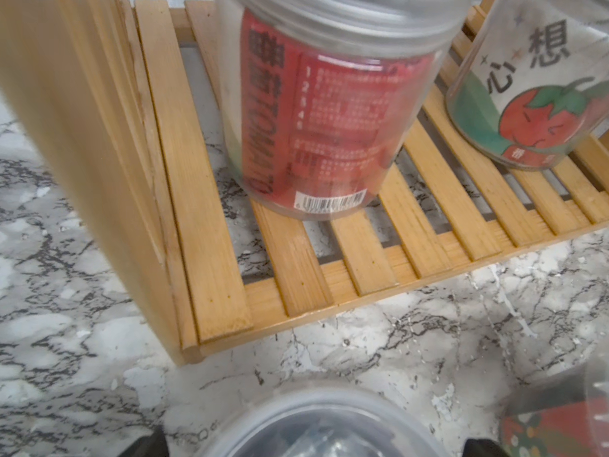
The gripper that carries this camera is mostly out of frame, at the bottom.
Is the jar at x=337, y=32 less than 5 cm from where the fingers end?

no

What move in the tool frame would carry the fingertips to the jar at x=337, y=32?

0.6 cm right; 9.9 cm up; 3.9 cm forward

